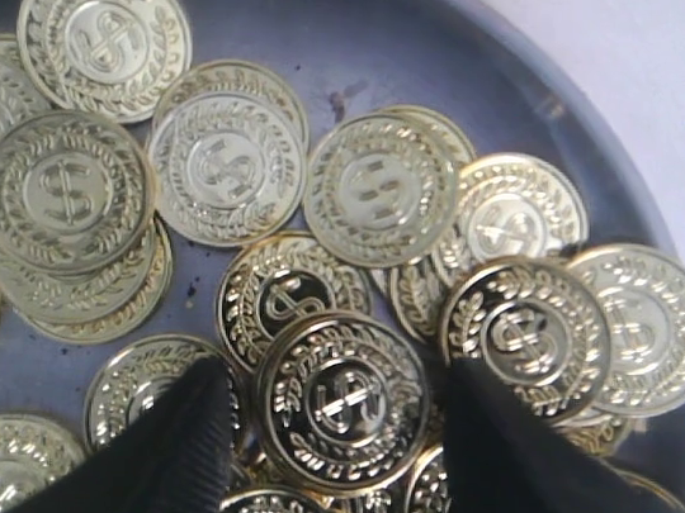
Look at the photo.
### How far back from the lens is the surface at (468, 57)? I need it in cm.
13.7 cm

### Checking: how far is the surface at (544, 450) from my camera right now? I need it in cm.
8.5 cm

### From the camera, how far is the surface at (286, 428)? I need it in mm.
128 mm

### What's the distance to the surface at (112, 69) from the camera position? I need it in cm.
13.1 cm

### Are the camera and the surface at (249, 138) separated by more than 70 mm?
Yes

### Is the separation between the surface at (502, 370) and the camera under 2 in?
No

